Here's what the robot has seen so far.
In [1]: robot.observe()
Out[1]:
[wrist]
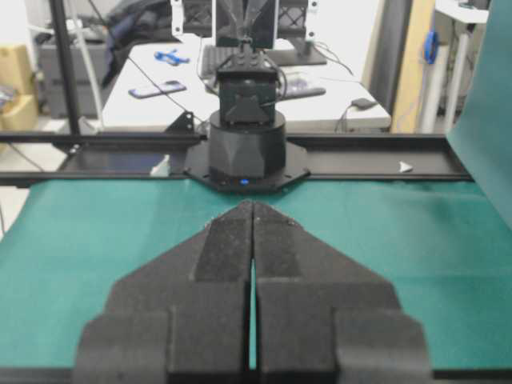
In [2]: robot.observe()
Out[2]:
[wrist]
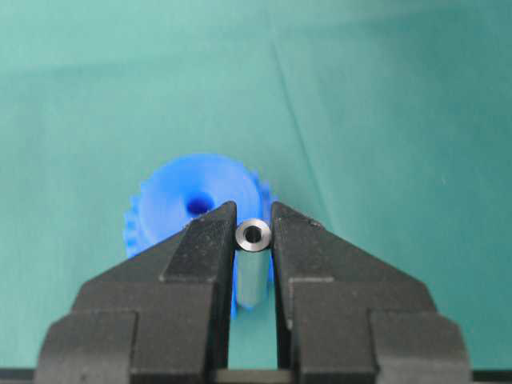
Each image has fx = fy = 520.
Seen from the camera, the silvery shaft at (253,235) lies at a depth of 6 inches.
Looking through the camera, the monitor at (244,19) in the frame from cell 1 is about 27 inches away.
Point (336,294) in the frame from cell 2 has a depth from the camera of 4 inches.
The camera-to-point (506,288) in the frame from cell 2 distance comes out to 11 inches.
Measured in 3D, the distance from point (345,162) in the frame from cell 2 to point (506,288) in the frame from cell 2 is 4 inches.
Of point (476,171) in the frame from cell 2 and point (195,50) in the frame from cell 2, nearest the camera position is point (476,171) in the frame from cell 2.
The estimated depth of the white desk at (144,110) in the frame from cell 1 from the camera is 45 inches.
